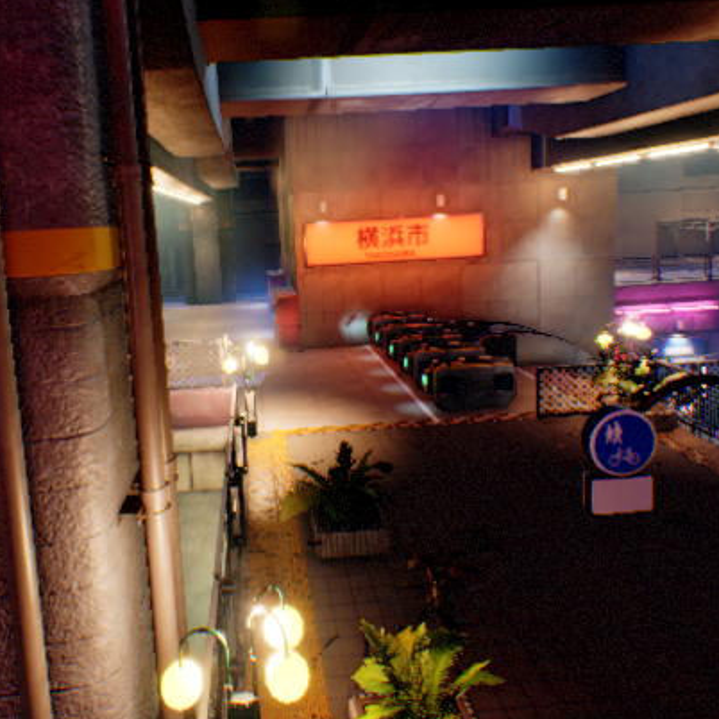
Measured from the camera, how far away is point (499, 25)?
8505 millimetres

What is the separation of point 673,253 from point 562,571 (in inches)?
1983

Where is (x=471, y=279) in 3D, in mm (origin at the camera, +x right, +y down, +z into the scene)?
(4115, -3191, 22397)

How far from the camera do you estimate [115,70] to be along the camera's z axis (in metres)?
3.83

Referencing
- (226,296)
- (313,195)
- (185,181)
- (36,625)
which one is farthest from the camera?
(226,296)

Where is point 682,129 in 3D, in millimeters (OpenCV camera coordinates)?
(7681, -5660, 14403)

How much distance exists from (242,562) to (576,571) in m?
4.57

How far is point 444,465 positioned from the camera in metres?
11.8

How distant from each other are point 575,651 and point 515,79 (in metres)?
11.6

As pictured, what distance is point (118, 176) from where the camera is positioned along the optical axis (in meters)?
4.02

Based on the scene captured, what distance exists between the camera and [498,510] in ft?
33.4

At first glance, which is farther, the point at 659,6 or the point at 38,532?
the point at 659,6

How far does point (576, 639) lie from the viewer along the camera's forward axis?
24.3ft

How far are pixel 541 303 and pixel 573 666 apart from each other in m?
17.7

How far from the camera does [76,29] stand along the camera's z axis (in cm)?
346

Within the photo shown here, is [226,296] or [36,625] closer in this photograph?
[36,625]

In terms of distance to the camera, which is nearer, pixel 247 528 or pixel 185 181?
pixel 247 528

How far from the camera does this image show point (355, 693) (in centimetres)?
651

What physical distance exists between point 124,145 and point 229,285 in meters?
30.8

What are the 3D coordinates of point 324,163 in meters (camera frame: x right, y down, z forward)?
(-1.32, -7.27, 20.28)

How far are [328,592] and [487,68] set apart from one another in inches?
459

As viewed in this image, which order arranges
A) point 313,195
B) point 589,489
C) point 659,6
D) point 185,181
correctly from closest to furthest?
1. point 589,489
2. point 659,6
3. point 185,181
4. point 313,195

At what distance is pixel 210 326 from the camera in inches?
1053
